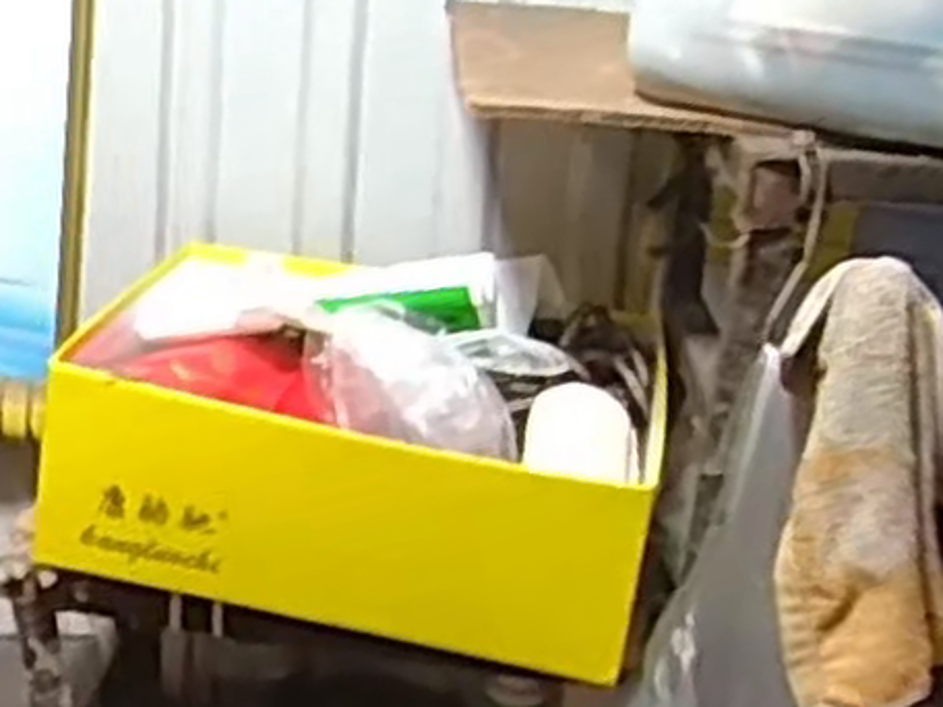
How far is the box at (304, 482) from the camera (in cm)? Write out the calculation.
Edges: (45, 388), (650, 517)
Physical span ≈ 37.9 cm
Span in the image = sqrt((650 - 45)^2 + (517 - 388)^2) = 619 px
Focal length ≈ 1500 px
Depth = focal length * physical span / span in the image = 1500 * 37.9 / 619 = 91.8 cm
